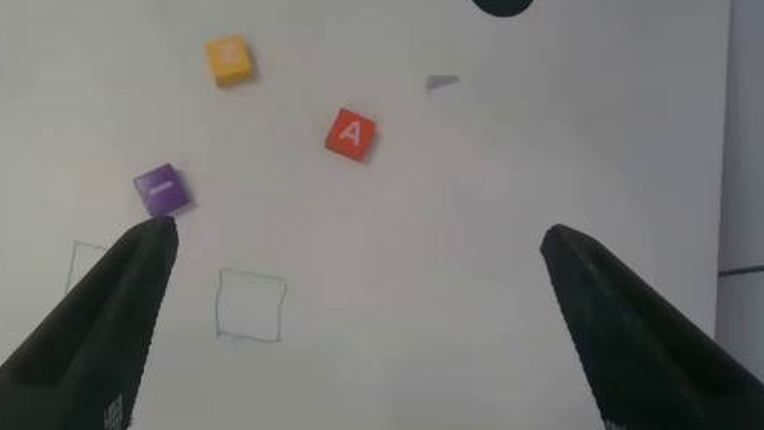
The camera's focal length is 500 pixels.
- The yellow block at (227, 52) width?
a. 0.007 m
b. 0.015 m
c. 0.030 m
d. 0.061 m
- c. 0.030 m
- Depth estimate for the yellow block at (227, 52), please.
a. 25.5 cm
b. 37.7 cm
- b. 37.7 cm
